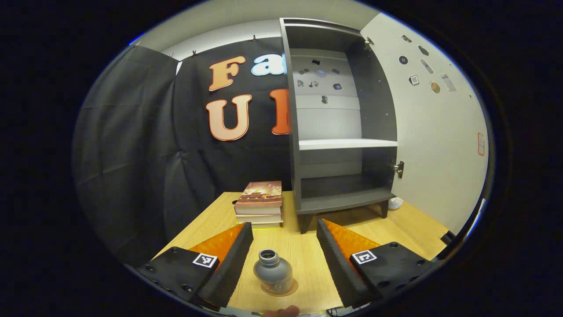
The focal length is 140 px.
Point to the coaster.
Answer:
(290, 292)

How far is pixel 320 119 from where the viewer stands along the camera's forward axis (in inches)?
24.44

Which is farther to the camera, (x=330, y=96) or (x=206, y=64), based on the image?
(x=206, y=64)

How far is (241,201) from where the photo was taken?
0.482 metres

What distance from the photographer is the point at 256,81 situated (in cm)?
76.3

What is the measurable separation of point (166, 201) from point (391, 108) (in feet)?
4.048

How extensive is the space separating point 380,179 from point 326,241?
0.517 meters

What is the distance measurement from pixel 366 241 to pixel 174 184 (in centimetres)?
98.1

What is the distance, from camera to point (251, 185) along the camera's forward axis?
2.133ft

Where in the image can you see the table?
(409, 224)

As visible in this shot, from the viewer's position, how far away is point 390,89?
1.066ft

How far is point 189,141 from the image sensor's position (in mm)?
812

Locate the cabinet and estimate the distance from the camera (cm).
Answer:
(339, 132), 63.3 cm

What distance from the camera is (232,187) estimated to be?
898 mm

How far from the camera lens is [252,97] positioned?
774mm

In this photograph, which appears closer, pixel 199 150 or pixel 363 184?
pixel 363 184

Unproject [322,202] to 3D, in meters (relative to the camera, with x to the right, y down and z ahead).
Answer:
(0.118, 0.146, 0.411)

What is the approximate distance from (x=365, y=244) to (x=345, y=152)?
1.936ft

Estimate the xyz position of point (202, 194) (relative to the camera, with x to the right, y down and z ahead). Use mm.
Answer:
(-604, 279, 895)

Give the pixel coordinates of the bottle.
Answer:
[273, 276]

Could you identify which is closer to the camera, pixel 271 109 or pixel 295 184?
pixel 295 184
